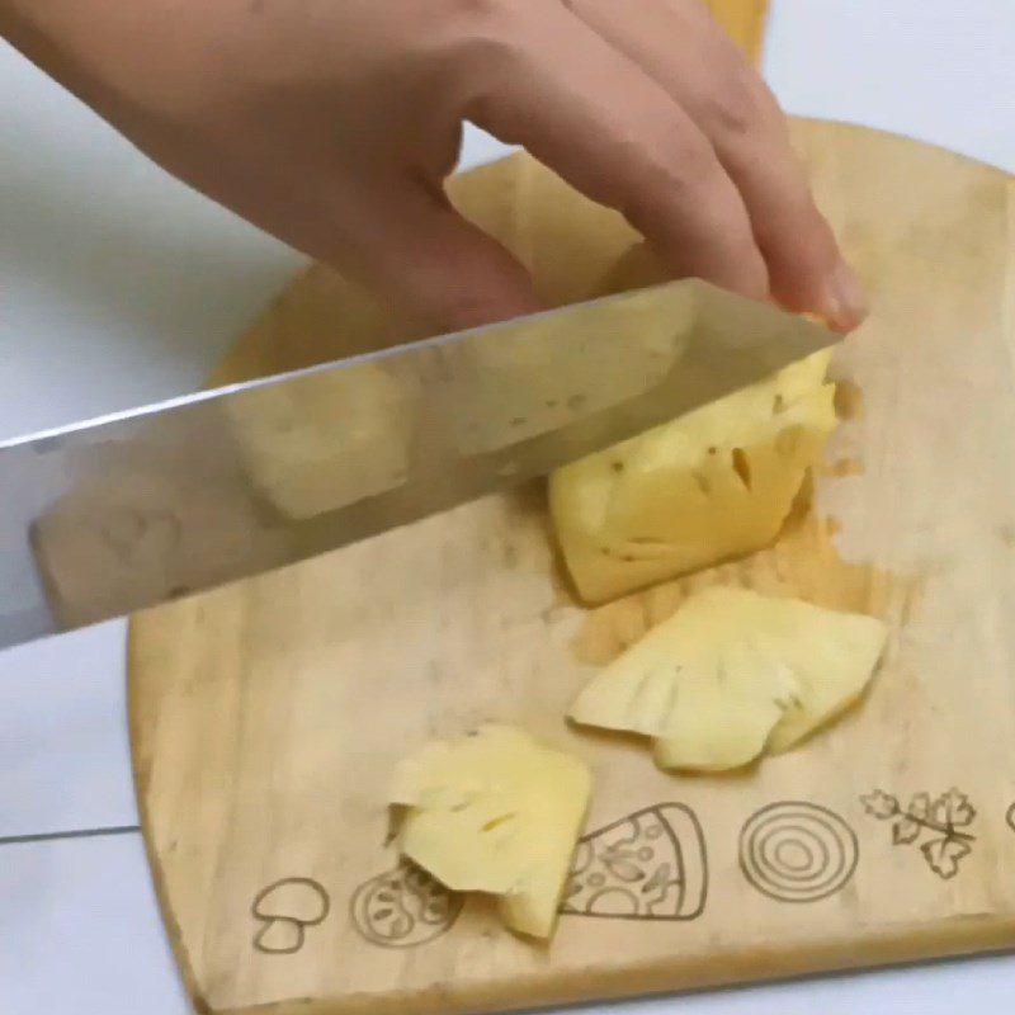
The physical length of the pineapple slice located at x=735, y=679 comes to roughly 72 mm.
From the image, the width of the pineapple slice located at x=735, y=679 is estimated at 39 mm.
